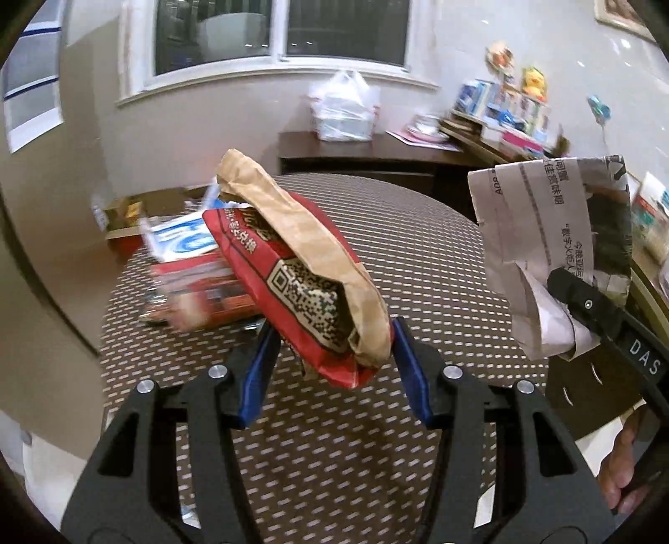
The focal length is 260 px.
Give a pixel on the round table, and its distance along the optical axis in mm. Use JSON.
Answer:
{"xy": [418, 251], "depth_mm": 336}

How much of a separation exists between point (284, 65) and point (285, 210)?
3.944ft

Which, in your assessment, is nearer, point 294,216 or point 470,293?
point 294,216

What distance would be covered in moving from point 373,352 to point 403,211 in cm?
36.5

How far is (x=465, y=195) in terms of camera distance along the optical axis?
103.2cm

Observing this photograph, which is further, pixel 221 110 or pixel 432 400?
pixel 221 110

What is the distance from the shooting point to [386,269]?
1.004 feet

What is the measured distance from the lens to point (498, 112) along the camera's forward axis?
0.927m

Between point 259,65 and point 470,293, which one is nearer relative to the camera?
point 470,293

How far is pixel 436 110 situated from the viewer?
1149mm

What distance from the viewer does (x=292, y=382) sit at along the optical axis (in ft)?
0.627

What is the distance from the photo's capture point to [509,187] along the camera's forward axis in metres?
0.117

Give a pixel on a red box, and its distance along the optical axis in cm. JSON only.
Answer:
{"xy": [201, 293], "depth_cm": 17.7}

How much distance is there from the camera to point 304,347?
0.296 ft

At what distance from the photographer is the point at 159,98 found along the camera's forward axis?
81.2 cm

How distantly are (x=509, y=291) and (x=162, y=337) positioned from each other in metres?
0.298

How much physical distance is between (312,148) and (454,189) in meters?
0.614

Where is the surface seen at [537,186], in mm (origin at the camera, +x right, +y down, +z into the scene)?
(109, -39, 104)

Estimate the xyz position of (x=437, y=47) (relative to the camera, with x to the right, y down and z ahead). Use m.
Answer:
(0.515, -1.083, 0.910)
